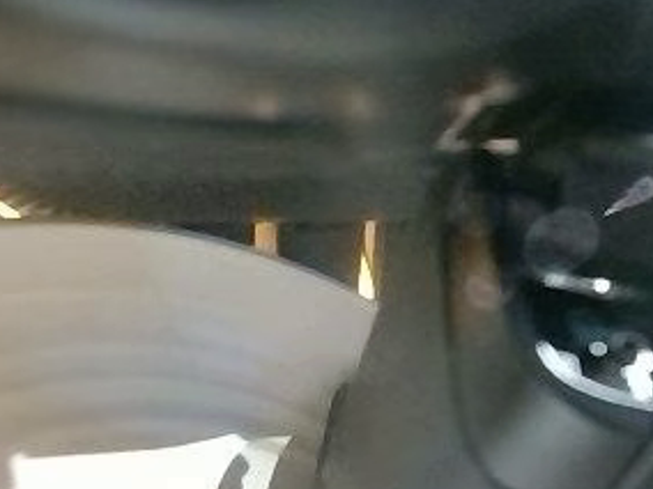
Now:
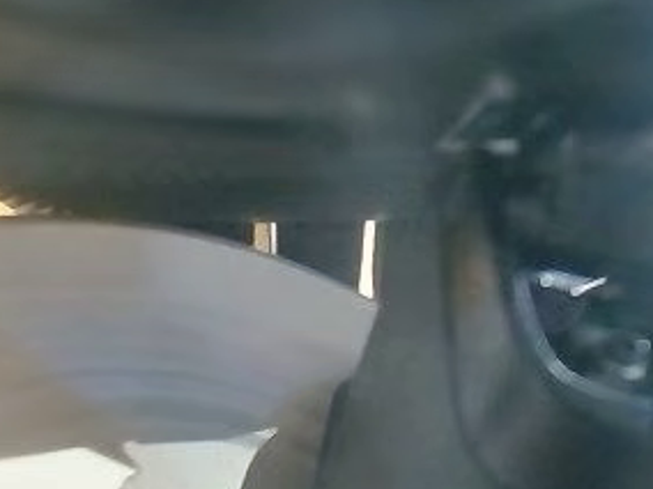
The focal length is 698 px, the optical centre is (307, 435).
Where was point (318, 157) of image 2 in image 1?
on the gripper
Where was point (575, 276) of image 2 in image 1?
moved
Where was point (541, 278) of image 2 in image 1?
moved
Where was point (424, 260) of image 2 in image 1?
on the gripper
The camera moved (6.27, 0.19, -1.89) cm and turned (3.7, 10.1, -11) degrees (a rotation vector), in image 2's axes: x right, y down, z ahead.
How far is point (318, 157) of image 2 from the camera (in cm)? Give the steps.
Same point in image 1: it moves with the camera, so can't triangulate
Depth ≈ 6.3 cm
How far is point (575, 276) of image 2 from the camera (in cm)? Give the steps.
Same point in image 1: it moved, so can't triangulate
Depth ≈ 5.4 cm
